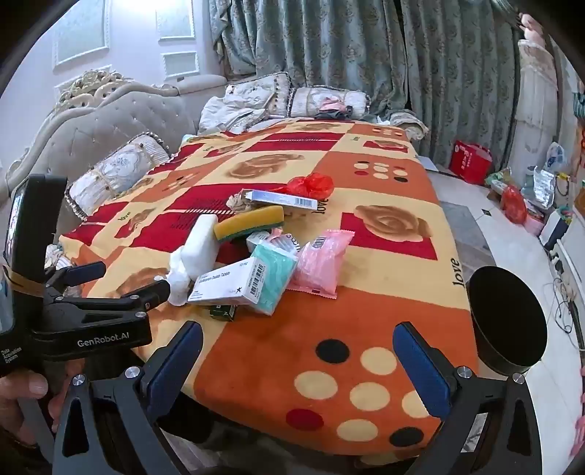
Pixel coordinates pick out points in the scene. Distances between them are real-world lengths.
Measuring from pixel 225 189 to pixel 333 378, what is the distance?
472 mm

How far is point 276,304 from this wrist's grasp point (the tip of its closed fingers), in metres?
0.120

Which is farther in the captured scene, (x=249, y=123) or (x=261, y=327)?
(x=249, y=123)

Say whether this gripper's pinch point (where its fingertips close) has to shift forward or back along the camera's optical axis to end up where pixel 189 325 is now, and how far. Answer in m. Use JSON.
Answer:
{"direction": "back", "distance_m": 0.027}

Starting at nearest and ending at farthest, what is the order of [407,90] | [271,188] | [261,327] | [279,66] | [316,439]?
[316,439], [261,327], [271,188], [407,90], [279,66]

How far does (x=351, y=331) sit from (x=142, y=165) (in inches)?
47.28

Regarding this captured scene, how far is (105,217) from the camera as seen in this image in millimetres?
608

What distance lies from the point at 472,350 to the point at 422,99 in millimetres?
2149

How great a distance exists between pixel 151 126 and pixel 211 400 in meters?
1.559

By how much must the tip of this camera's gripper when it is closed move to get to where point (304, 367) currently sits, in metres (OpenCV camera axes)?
(0.009, 0.073, 0.082)

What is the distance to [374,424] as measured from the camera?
16.1 cm

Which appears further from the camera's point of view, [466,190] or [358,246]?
[466,190]

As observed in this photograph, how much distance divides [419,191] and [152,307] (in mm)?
534

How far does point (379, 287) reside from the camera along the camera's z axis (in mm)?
274

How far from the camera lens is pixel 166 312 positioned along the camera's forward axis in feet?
0.875

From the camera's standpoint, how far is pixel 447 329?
0.217 m

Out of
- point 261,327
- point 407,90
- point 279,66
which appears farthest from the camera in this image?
point 279,66

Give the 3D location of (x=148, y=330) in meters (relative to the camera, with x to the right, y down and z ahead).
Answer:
(-0.084, 0.041, 0.106)

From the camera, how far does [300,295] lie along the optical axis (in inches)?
10.88

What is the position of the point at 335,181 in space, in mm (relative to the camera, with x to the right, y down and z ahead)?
(95, -178, 487)

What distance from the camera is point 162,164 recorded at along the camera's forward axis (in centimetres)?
94.5

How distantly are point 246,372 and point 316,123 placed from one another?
113.4 centimetres

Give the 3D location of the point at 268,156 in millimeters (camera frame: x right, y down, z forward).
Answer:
(-80, -322, 650)

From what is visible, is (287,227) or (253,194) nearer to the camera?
(253,194)

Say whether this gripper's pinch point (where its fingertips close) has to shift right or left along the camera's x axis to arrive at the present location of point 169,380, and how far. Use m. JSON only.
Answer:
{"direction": "left", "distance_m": 0.052}

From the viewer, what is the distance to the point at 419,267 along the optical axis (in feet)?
0.953

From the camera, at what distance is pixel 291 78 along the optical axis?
157.8cm
